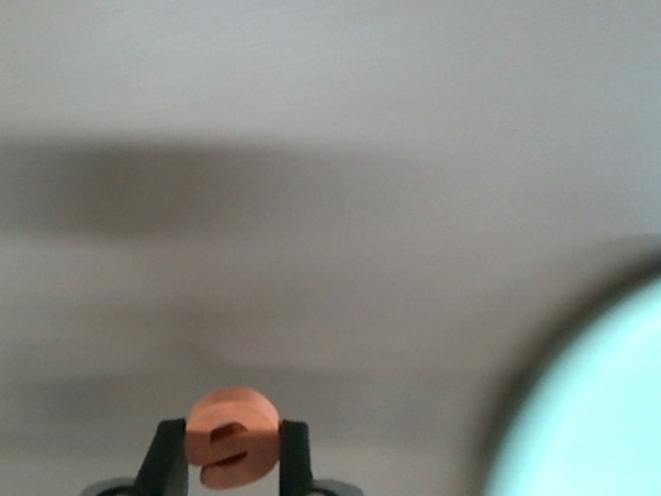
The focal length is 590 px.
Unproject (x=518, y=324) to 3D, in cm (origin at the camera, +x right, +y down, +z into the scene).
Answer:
(6.9, 2.8, 22.4)

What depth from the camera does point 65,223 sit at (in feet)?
0.60

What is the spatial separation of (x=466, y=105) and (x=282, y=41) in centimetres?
6.6

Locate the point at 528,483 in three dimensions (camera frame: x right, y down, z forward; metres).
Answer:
(0.075, 0.090, 0.231)

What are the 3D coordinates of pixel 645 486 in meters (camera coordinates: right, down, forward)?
(0.127, 0.097, 0.249)

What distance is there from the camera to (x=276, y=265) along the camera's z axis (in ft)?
0.66

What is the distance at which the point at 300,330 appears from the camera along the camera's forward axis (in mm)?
207

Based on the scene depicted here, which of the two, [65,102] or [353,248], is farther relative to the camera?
[353,248]

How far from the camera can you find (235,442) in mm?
149

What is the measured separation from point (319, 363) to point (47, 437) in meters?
0.10

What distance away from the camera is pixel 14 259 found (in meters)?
0.18

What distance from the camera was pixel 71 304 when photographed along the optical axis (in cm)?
18.9

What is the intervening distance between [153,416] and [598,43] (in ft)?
0.66

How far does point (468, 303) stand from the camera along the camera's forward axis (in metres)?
0.22

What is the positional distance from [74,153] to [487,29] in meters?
0.14

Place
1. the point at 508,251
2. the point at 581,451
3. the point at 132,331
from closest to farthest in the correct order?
the point at 132,331
the point at 508,251
the point at 581,451

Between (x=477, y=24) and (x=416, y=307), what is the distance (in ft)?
0.32

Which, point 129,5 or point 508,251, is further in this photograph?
point 508,251

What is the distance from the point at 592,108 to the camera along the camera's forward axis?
0.21 m

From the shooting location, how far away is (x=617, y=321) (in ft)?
0.72

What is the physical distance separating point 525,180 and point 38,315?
0.569 ft

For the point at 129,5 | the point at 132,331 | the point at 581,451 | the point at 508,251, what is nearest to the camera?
the point at 129,5

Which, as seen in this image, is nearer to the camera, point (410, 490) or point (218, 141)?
point (218, 141)
